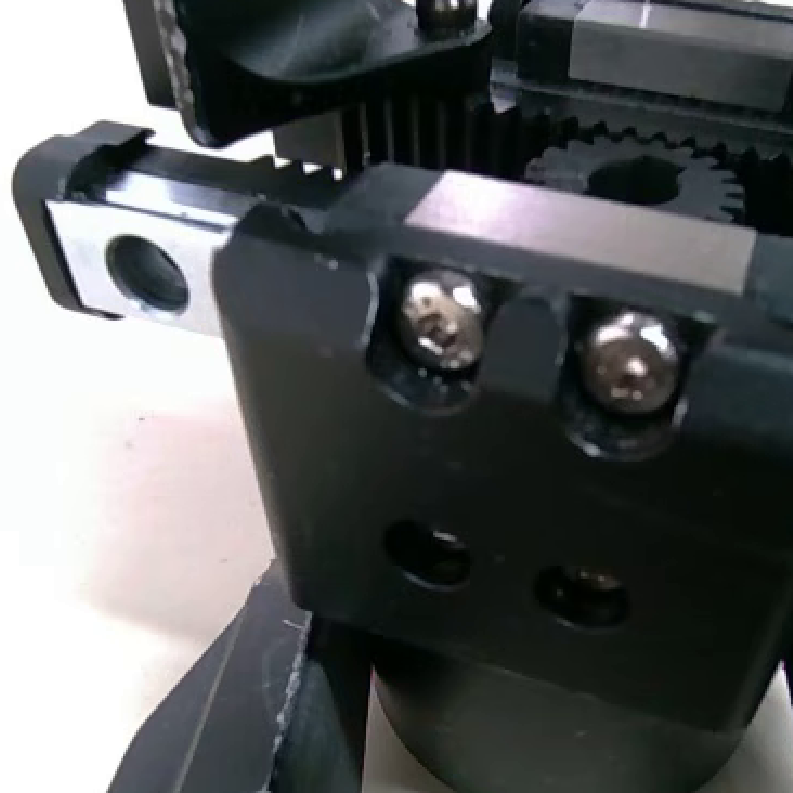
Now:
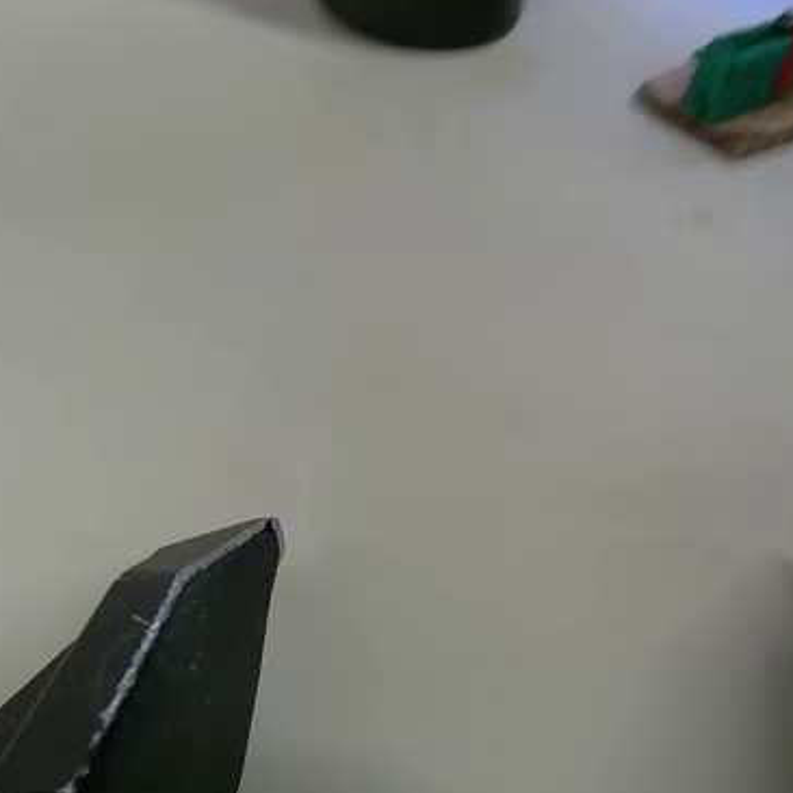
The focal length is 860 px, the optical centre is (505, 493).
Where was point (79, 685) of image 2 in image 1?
on the gripper
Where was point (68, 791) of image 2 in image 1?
on the gripper
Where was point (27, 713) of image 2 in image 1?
on the gripper
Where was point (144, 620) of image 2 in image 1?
on the gripper
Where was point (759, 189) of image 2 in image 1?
out of view
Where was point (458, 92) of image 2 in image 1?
out of view
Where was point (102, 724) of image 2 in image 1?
on the gripper
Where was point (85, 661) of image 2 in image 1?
on the gripper
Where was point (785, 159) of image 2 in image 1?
out of view
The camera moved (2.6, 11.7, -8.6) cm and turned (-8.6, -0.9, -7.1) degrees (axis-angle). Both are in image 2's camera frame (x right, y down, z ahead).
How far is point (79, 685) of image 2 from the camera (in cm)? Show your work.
Same point in image 1: it moves with the camera, so can't triangulate
Depth ≈ 6.3 cm
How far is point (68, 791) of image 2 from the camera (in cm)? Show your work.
Same point in image 1: it moves with the camera, so can't triangulate
Depth ≈ 5.6 cm
